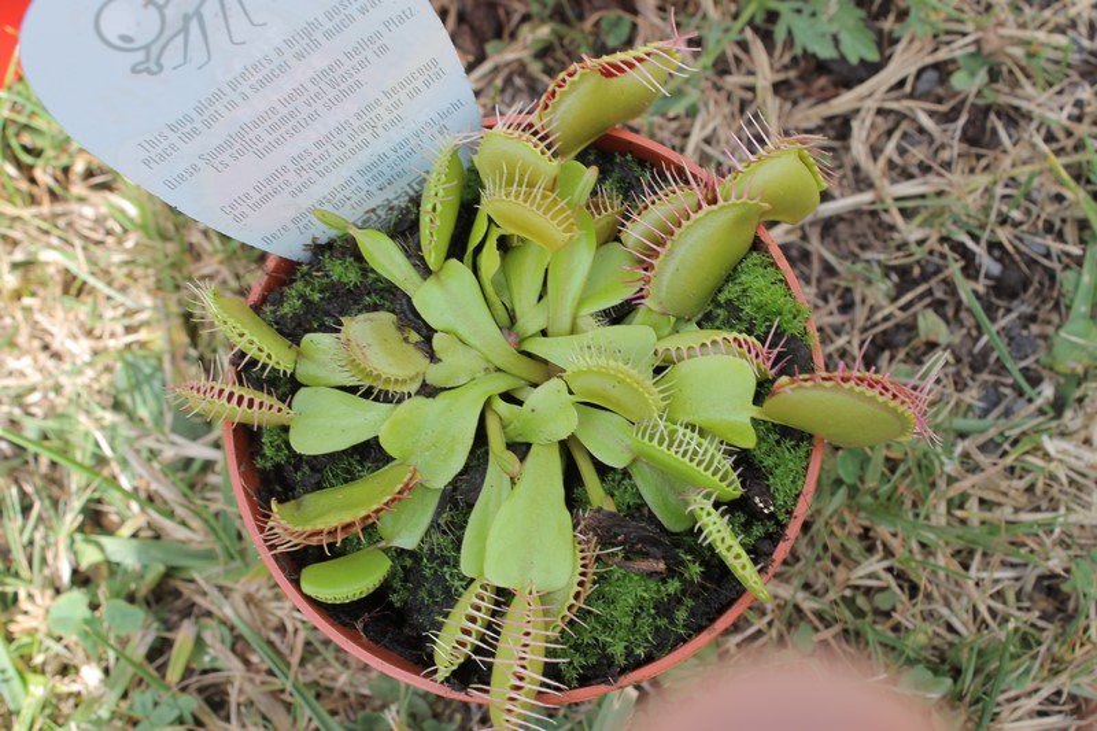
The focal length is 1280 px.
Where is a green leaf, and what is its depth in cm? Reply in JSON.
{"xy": [532, 528], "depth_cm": 17.7}
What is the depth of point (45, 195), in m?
0.256
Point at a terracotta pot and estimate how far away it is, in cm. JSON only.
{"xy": [410, 669], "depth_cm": 18.4}
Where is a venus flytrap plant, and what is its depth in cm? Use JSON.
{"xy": [545, 376], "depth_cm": 19.4}
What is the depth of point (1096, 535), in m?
0.227
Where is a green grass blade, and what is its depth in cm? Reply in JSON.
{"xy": [990, 331], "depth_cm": 23.1}
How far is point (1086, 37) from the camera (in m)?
0.248
